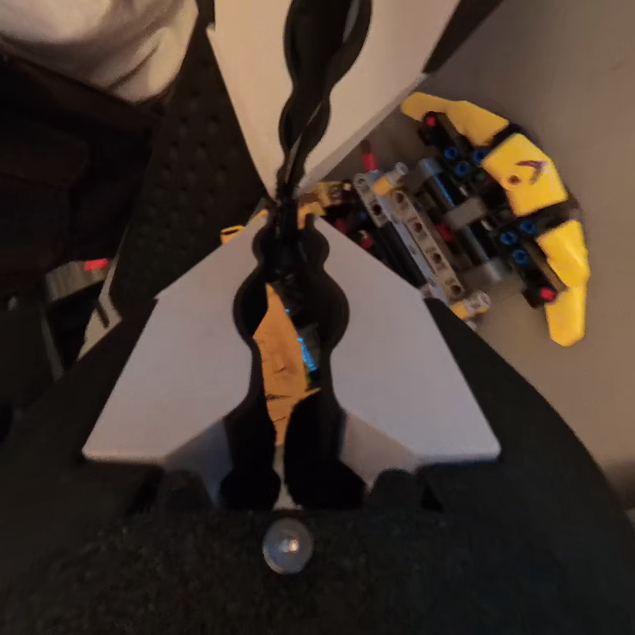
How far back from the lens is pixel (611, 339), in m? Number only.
0.166
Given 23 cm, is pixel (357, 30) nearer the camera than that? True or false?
True.
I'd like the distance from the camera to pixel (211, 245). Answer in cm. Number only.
30.1
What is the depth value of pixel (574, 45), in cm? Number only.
14.1
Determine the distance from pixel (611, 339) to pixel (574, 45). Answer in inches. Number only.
4.3
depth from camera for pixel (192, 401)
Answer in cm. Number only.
7.3
